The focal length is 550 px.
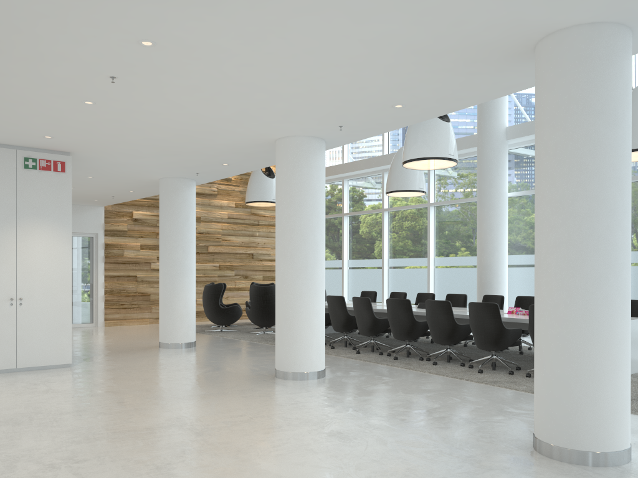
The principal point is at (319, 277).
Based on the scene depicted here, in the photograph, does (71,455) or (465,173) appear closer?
(71,455)

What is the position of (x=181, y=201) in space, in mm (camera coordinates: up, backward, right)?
(1374, -9995, -2485)

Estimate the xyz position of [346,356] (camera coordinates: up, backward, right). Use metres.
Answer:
(-1.29, -8.99, 0.45)

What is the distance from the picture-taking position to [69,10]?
12.1 feet

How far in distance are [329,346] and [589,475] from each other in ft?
21.9

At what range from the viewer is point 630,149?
3.95 metres

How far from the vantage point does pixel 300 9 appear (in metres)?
3.67

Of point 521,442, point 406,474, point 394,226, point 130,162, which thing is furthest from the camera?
point 394,226

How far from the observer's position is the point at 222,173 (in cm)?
963

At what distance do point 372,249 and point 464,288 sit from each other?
3.27 meters

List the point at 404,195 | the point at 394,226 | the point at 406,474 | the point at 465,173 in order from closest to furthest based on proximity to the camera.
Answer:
the point at 406,474, the point at 404,195, the point at 465,173, the point at 394,226

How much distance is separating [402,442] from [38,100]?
15.9 feet

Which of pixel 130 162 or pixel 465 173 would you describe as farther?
pixel 465 173

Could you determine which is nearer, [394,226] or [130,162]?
[130,162]

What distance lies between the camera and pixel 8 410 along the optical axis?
17.8ft

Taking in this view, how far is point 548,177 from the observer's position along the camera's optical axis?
4.05 meters

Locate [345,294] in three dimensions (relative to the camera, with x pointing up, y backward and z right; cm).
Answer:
(-51, -1661, 80)

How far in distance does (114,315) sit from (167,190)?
18.7ft

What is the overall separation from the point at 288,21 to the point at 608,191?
252 centimetres

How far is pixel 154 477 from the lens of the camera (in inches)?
143

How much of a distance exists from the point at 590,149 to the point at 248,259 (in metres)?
13.5

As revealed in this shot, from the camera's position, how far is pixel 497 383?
22.1ft

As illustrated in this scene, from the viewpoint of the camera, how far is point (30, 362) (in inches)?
301
